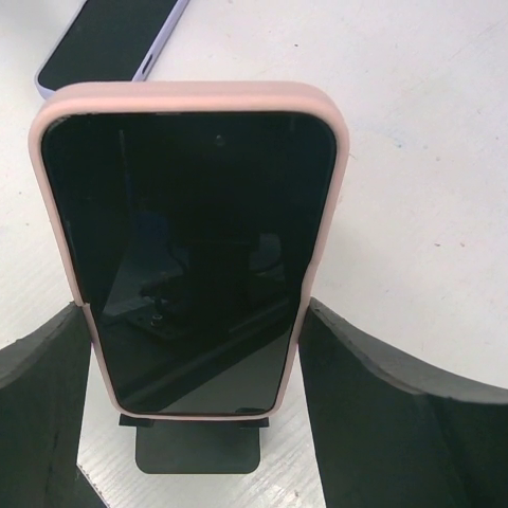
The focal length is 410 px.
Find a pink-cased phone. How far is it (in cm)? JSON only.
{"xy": [86, 97], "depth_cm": 8.9}
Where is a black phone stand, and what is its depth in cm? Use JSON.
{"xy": [173, 447], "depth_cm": 22.8}
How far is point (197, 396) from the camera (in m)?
0.169
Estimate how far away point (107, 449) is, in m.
0.234
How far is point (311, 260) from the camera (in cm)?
11.8
